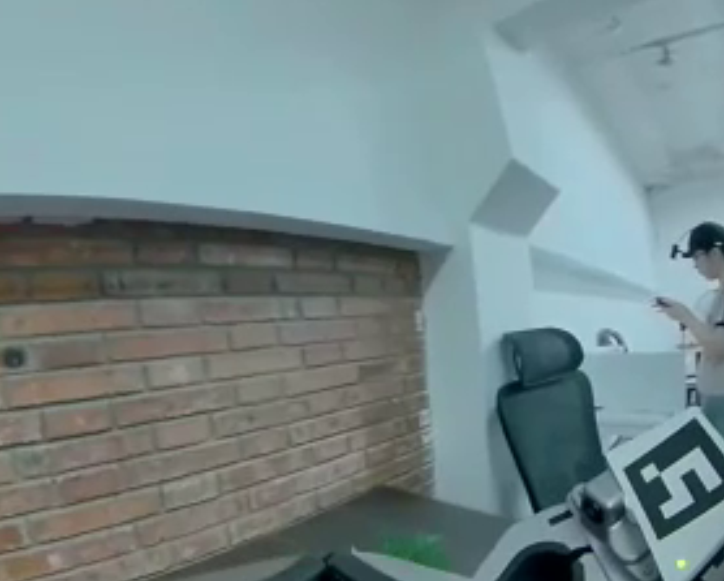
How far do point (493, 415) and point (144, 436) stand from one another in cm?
91.7

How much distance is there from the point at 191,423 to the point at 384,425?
1.788 ft

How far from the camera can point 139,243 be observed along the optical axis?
65.5 cm

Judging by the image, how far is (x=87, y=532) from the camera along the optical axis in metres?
0.493

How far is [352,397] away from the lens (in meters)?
0.968

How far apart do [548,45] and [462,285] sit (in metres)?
2.434

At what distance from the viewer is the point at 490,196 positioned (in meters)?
1.098

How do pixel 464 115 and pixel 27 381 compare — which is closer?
pixel 27 381

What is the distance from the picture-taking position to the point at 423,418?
3.795ft

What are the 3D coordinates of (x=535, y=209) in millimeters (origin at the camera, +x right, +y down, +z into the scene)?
(586, -283, 1303)

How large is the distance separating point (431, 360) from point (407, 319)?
0.156m

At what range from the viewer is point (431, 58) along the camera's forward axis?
1.172 m

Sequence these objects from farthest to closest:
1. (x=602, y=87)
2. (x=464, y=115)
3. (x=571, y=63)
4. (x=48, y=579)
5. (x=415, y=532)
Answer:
1. (x=602, y=87)
2. (x=571, y=63)
3. (x=464, y=115)
4. (x=415, y=532)
5. (x=48, y=579)

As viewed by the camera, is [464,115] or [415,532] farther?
[464,115]

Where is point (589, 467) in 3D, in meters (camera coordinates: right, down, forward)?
(0.722, 0.527, 1.063)

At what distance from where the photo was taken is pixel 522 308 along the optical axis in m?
1.275

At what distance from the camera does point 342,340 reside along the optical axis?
97.3 centimetres

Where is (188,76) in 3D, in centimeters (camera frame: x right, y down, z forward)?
(-29.6, -38.7, 63.2)

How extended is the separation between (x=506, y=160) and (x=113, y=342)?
1.023m

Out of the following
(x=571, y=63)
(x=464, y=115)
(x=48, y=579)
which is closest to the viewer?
(x=48, y=579)

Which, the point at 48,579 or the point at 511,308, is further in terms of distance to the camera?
the point at 511,308

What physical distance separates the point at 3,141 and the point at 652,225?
6588 millimetres

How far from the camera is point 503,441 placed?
1.097 metres
